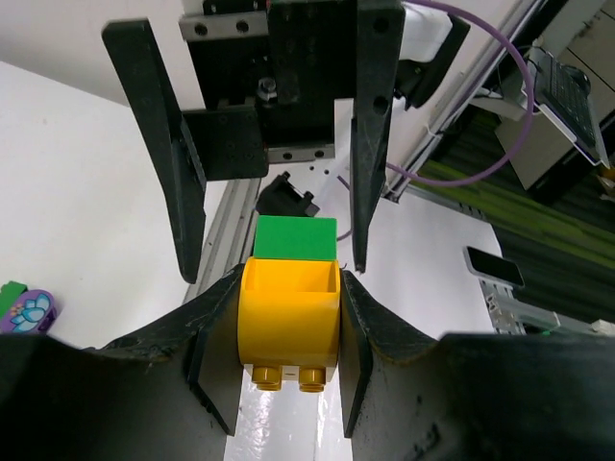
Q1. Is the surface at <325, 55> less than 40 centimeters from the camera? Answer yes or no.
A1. Yes

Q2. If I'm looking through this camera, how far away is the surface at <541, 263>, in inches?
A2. Approx. 102.6 inches

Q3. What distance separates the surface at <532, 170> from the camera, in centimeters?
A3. Approx. 324.2 centimeters

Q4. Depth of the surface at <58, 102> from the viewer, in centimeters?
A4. Approx. 69.3 centimeters

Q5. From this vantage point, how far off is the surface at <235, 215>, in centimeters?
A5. Approx. 69.2 centimeters

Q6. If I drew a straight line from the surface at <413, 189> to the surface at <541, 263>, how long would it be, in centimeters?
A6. Approx. 217.6 centimeters

